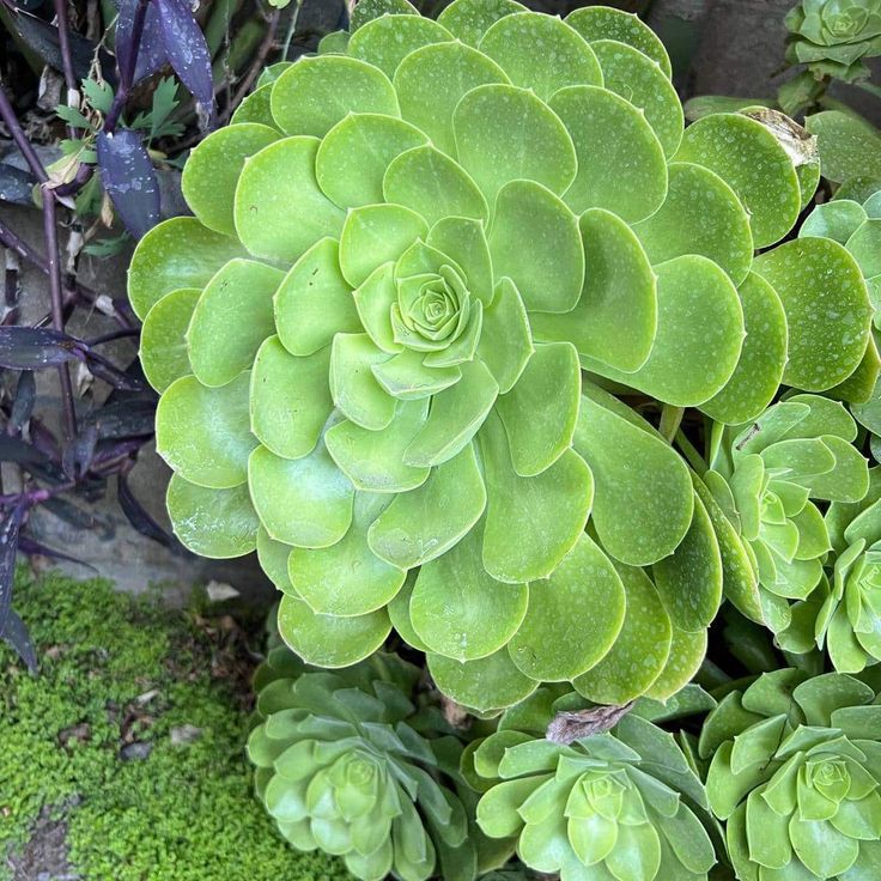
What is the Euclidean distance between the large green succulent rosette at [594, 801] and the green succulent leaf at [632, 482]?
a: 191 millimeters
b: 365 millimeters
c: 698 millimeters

a

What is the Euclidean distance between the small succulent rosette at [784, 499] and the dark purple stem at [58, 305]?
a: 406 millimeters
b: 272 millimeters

a

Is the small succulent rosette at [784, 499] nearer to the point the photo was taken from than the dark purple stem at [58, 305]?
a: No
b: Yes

b

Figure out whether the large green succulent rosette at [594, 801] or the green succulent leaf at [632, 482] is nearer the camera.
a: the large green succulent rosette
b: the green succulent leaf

b

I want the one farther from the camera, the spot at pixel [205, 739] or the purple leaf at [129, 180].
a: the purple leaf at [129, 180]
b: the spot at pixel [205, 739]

b

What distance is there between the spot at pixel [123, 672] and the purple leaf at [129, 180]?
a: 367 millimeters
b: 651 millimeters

a

